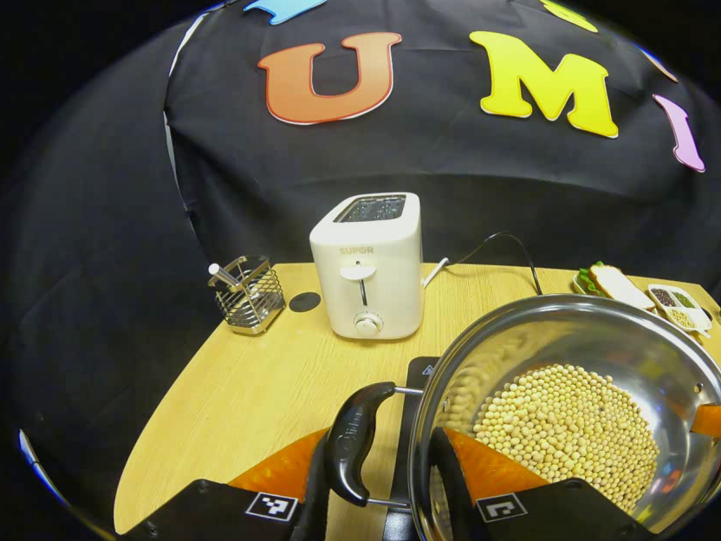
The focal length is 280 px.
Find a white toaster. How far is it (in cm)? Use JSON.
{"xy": [366, 238], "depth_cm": 26.2}
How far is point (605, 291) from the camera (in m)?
0.362
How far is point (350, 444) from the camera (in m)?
0.112
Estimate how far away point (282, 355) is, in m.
0.331
